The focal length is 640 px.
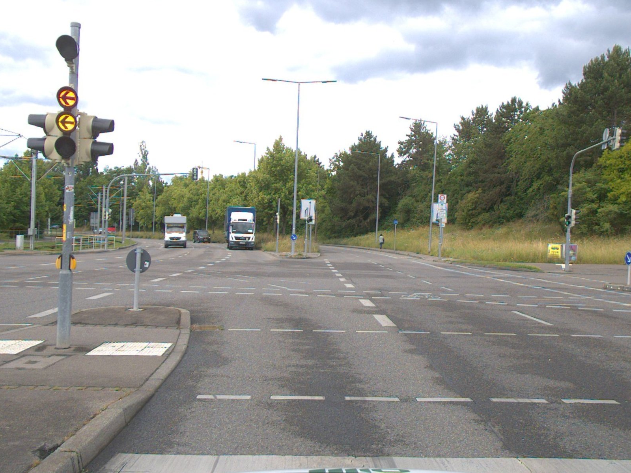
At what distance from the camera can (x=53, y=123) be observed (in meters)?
7.87

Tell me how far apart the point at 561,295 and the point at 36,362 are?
14.0 meters

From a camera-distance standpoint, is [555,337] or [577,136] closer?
[555,337]

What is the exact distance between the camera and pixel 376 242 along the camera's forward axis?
7930 cm

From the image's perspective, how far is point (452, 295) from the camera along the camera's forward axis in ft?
55.2

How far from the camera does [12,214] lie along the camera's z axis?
252ft

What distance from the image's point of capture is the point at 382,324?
10.8m

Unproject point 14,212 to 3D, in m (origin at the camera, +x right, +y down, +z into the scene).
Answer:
(-35.85, -2.70, 76.43)

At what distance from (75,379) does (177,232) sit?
2156 inches

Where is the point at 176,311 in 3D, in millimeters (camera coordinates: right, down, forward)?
(-2394, 1240, 11029)

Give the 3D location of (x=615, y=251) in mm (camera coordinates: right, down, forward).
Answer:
(18027, 849, 38053)

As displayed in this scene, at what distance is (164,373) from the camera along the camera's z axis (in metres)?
6.77

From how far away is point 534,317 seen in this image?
12174 mm

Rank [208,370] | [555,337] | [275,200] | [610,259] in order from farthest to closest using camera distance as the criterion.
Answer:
[275,200] → [610,259] → [555,337] → [208,370]

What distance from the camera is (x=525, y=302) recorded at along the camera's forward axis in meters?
15.0

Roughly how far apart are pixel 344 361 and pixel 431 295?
374 inches

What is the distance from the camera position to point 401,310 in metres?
13.1

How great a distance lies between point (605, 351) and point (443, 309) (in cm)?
484

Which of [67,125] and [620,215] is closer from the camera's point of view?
[67,125]

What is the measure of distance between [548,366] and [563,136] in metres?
51.6

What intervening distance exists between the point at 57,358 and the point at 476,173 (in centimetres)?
7175

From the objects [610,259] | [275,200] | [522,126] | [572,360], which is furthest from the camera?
[522,126]

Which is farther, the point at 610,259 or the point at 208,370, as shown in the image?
the point at 610,259
